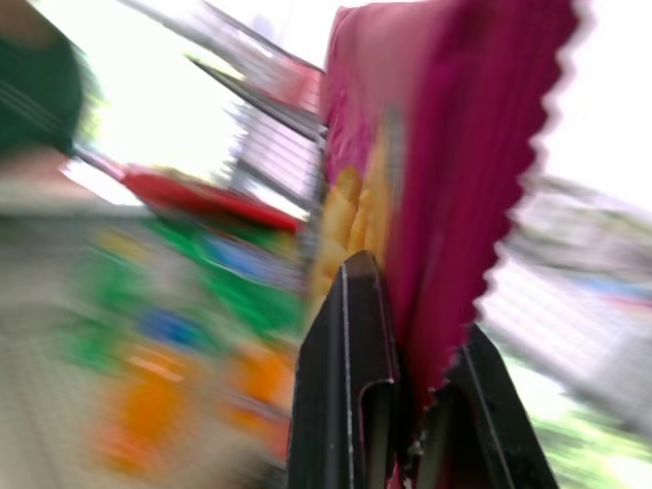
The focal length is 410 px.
Q1. Which one is closer to the lens, pixel (58, 71) or pixel (398, 365), in this image?
A1. Pixel (398, 365).

Q2. Find the distance between pixel (381, 282) and the camera. [centimeters]
A2. 7.6 cm.

Q3. How far from the camera would you say pixel (413, 347) is in centimeters?
A3. 6.7 cm.

Q4. How far does the camera sit from pixel (376, 270) in centimeters?
A4. 8.0 cm.

Q5. Tell me the distance from the viewpoint to pixel (461, 387). [centimeters]
A5. 6.2 cm.

Q6. Check whether the distance from the camera to pixel (509, 392) exceeds 10 cm.
A6. No.

